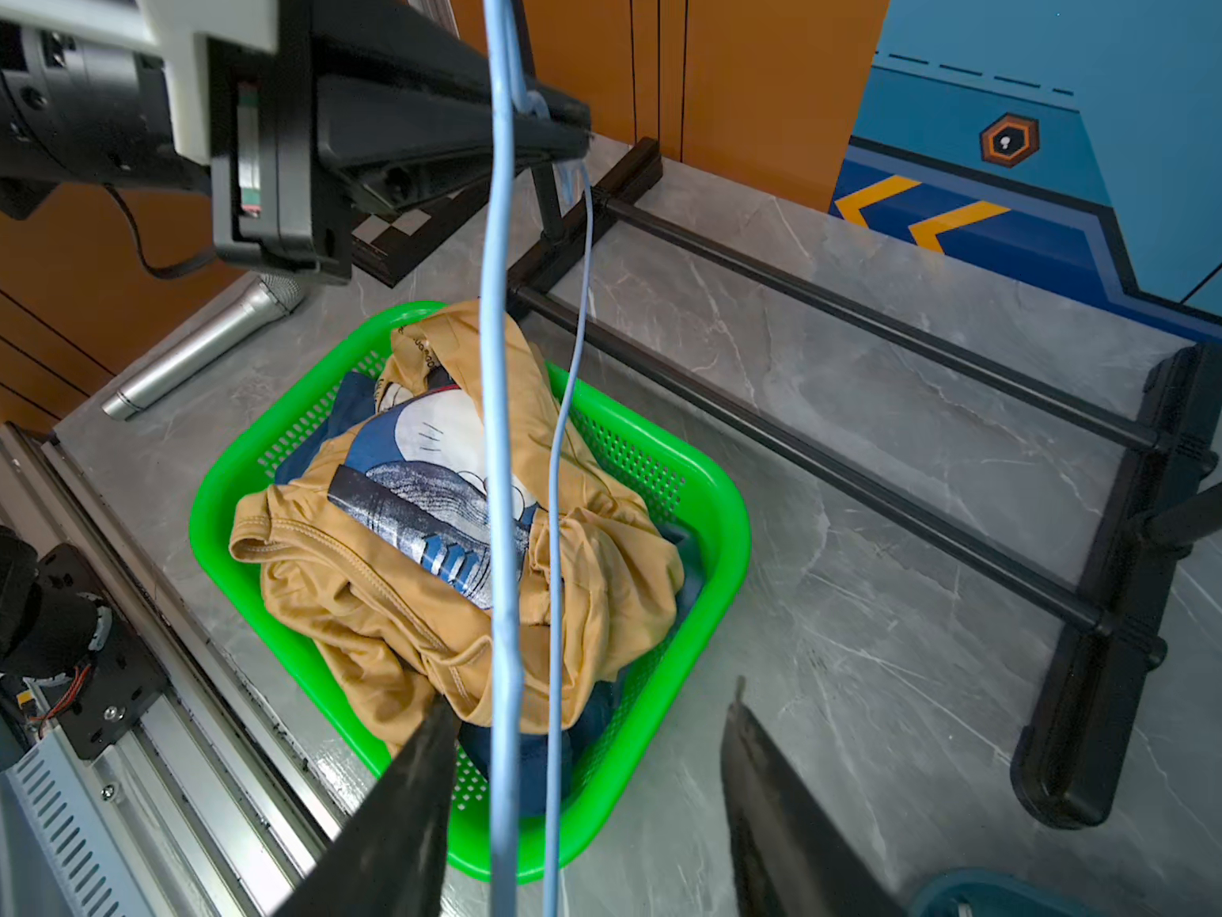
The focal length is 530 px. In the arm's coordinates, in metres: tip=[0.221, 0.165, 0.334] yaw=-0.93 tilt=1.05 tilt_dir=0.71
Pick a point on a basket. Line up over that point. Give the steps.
Basket: pixel (686, 489)
Where the gripper would land: (646, 786)
Offset right in the picture ≈ 0.039 m
Offset up in the picture ≈ 0.169 m
Picture right, in the arm's axes = (cos(yaw), sin(yaw)) = (cos(-0.93), sin(-0.93)) = (0.598, -0.802)
Picture up, in the arm's axes = (-sin(yaw), cos(yaw)) = (0.802, 0.598)
Move = offset right · picture right + offset up · picture up = 0.039 · (0.598, -0.802) + 0.169 · (0.802, 0.598) = (0.159, 0.070) m
New position = tip + move = (0.221, 0.165) + (0.159, 0.070) = (0.380, 0.235) m
Length of the move = √(0.159² + 0.070²) = 0.174 m
Lined up before the move (within 0.02 m)? 0.174 ≥ 0.02, so no
